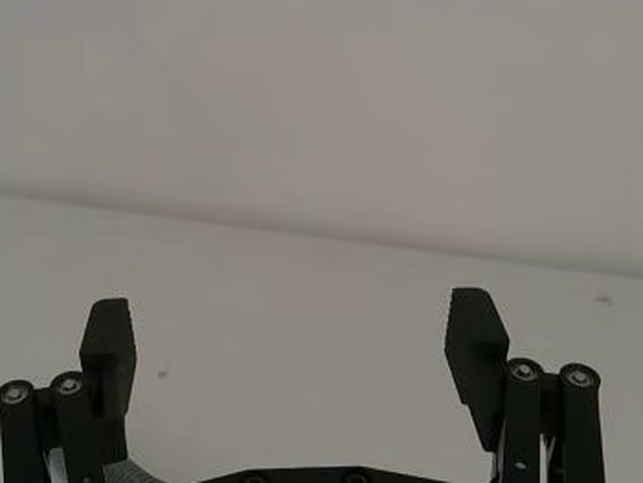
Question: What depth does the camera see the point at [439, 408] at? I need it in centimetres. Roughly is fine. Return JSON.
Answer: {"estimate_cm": 37}

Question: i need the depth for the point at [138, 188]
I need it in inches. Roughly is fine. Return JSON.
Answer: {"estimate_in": 19}

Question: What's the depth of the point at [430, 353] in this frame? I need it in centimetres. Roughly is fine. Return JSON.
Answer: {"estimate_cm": 41}

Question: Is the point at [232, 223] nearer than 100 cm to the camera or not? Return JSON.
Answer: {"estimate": true}

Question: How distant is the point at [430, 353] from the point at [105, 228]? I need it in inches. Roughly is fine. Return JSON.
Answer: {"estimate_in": 9}

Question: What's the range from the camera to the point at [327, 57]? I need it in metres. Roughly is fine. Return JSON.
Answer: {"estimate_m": 0.42}

